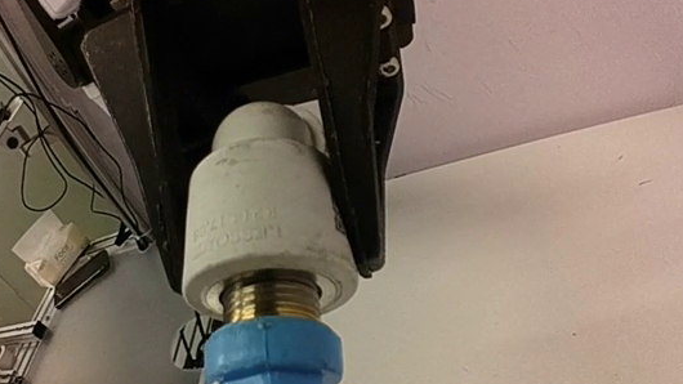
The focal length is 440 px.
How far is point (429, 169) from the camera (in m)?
0.655
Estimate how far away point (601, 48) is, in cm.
50.2
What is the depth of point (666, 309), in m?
0.338
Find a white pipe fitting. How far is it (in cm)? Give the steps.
Pixel: (260, 206)
Edges: (187, 213), (334, 205)
Apparent size = sqrt((334 - 187)^2 + (213 - 205)^2) = 147 px
Physical size: about 3.0 cm
Depth = focal length * physical size / apparent size = 440 * 3.0 / 147 = 9.0 cm
